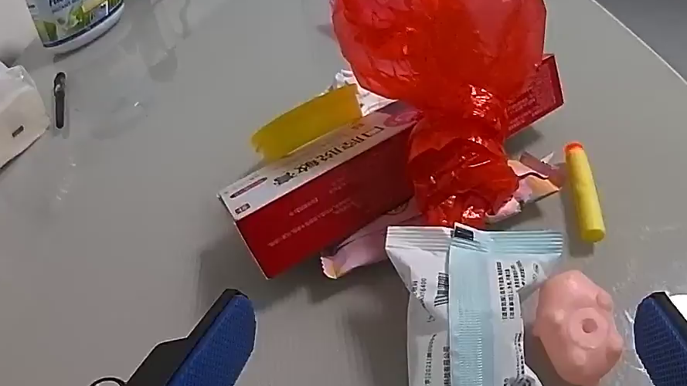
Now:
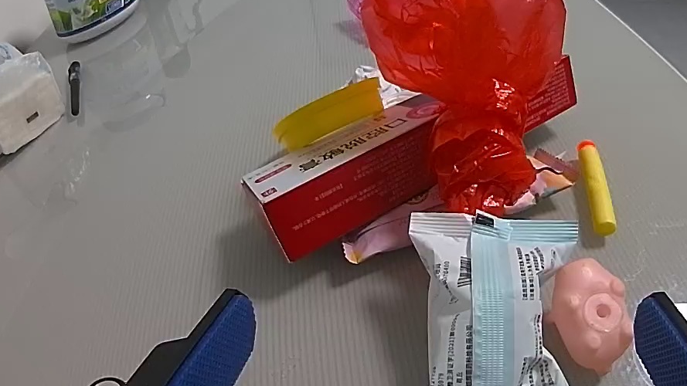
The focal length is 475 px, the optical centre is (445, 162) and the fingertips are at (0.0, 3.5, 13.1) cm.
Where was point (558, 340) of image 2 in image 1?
[543, 355]
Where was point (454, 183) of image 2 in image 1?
[431, 194]
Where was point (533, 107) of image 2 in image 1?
[516, 110]
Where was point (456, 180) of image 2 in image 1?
[433, 191]
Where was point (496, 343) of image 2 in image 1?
[475, 364]
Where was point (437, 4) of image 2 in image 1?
[408, 7]
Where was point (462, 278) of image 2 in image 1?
[439, 296]
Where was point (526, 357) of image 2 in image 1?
[507, 377]
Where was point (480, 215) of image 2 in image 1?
[459, 227]
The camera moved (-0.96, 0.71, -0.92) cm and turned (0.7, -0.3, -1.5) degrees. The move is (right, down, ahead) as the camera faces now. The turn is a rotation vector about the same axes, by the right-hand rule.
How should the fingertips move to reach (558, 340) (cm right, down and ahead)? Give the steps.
In image 1: (543, 355)
Lens distortion: significant, but it mostly cancels in the depth
Corrected for the turn = (543, 355) rotated by (-0.7, 0.3, 1.5) degrees = (541, 365)
Shift in y = 365 - 340 = 25 px
Pixels from centre = 365 - 162 = 203 px
Depth = (focal length × move down - pixels from centre × move ahead) / shift = (475 × 0.71 - 203 × (-0.92)) / 25 = (337.25 - (-186.76)) / 25 = 524.01 / 25 = 21.0 cm
Right of the camera ≈ 5.4 cm
Down from the camera ≈ 8.4 cm
Offset = (right, down, depth) - fingertips = (5.4, 8.4, 21.0) - (0.0, 3.5, 13.1) = (5.4, 4.9, 7.9) cm
Between the fingers? no
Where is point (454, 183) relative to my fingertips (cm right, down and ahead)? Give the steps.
In image 1: (431, 194)
Lens distortion: small
Corrected for the turn = (431, 194) rotated by (-0.7, 0.3, 1.5) degrees = (433, 199)
Shift in x = 433 - 454 = -21 px
Pixels from centre = 433 - 445 = -12 px
Depth = (focal length × move right - pixels from centre × move ahead) / shift = (475 × (-0.96) - (-12) × (-0.92)) / (-21) = (-456 - 11.04) / (-21) = -467.04 / (-21) = 22.2 cm
Right of the camera = (x - centre x) × depth / focal length = (454 - 445) × 22.2 / 475 = 0.4 cm
Down from the camera = (y - centre y) × depth / focal length = (183 - 162) × 22.2 / 475 = 1.0 cm
Offset = (right, down, depth) - fingertips = (0.4, 1.0, 22.2) - (0.0, 3.5, 13.1) = (0.4, -2.5, 9.1) cm
Between the fingers? no
